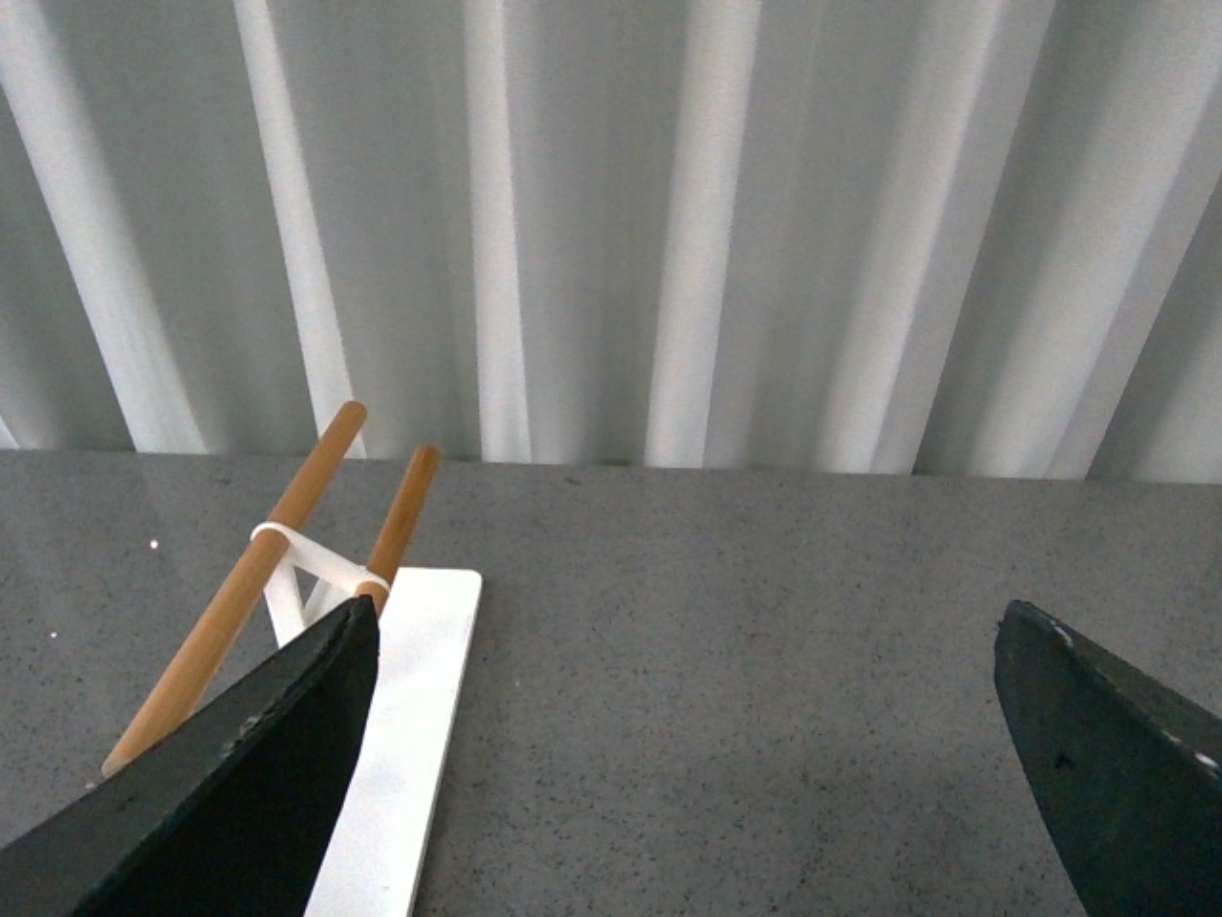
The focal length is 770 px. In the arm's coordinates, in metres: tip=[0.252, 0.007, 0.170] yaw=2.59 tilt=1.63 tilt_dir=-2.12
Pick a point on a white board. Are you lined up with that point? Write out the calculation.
White board: pixel (375, 854)
Where the gripper would land, going straight down: below the picture
Gap right in the picture ≈ -0.111 m
Gap up in the picture ≈ 0.151 m
Picture right, in the arm's axes = (cos(yaw), sin(yaw)) = (cos(2.59), sin(2.59)) = (-0.852, 0.524)
Picture up, in the arm's axes = (-sin(yaw), cos(yaw)) = (-0.524, -0.852)
Move = gap right × picture right + gap up × picture up = -0.111 × (-0.852, 0.524) + 0.151 × (-0.524, -0.852) = (0.015, -0.187) m
Goal = tip + move = (0.252, 0.007) + (0.015, -0.187) = (0.267, -0.180) m
Length of the move = √(0.015² + (-0.187)²) = 0.188 m
Lined up (within 0.02 m)? 0.188 ≥ 0.02, so no
